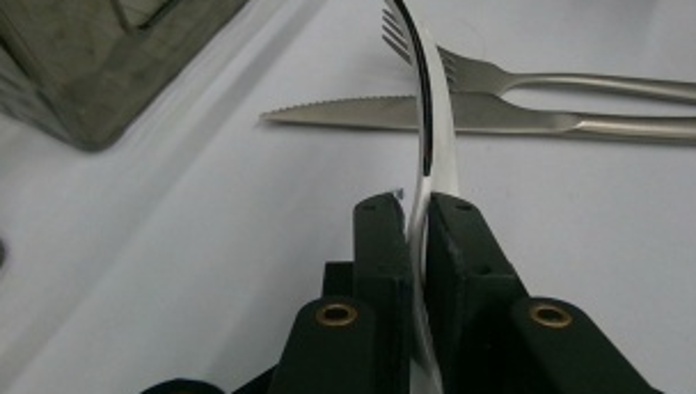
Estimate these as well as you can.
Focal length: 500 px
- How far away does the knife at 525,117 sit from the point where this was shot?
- 20.5 cm.
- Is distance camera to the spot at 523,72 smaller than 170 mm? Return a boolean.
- False
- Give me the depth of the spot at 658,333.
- 16.6 cm.
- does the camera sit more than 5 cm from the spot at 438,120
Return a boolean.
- True
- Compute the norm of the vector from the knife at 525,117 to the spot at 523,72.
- 3.1 cm.
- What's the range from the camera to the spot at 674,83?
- 21.7 cm.
